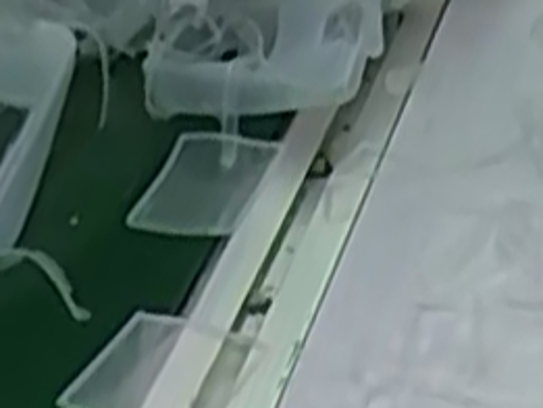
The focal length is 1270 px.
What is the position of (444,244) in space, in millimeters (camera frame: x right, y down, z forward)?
(59, 14, 434)

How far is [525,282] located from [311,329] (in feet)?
0.232

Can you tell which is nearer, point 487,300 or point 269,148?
point 487,300

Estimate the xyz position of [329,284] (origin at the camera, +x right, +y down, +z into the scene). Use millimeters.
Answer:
(19, 27, 426)

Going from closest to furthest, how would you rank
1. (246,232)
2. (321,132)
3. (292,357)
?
(292,357), (246,232), (321,132)

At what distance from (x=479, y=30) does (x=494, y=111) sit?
0.058 m

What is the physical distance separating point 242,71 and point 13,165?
3.73 inches

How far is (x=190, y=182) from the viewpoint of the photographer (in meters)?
0.488

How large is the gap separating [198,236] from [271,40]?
10.7 centimetres

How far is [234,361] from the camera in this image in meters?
0.402

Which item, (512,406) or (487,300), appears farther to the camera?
(487,300)

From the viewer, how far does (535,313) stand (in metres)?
0.392

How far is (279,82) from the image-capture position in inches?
19.22

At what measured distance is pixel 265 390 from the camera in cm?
38.6

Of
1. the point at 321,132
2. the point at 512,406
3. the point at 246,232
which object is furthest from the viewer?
the point at 321,132

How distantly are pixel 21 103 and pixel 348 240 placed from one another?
0.135 m

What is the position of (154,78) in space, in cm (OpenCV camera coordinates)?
(-4.8, -5.2, 52.8)

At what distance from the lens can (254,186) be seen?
1.565ft

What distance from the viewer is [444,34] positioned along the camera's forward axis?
0.551 meters

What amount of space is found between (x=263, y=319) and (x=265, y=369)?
3.1cm

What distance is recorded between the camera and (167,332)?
41.3 cm

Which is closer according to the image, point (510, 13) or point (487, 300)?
point (487, 300)

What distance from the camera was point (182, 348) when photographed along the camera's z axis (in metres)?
0.404
